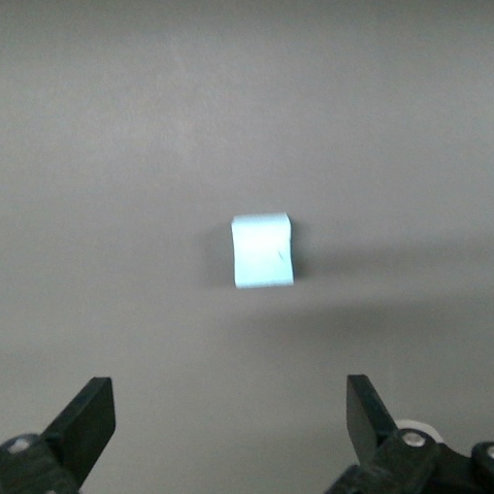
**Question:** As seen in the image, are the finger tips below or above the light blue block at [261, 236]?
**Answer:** below

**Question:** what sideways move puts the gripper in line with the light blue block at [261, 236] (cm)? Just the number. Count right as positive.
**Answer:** +1.4

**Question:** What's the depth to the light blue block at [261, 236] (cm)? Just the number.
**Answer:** 38.7

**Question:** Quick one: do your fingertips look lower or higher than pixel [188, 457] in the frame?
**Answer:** higher

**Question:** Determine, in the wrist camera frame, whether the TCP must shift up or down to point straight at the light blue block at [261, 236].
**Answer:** up

